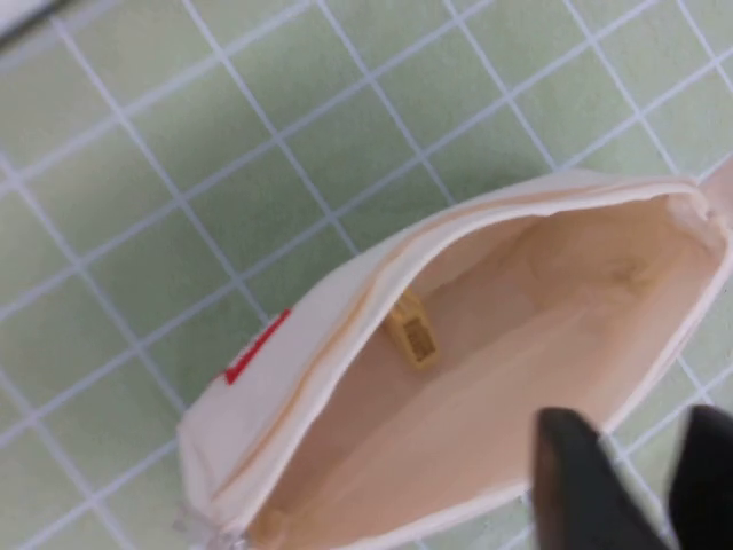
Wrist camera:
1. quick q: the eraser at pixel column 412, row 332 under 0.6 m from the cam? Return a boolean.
True
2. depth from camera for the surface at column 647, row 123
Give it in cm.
33.5
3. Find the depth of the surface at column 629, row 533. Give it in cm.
7.6
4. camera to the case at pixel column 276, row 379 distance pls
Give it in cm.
21.8
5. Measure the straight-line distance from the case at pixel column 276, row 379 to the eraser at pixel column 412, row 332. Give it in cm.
8.6
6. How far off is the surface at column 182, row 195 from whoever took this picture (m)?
0.294
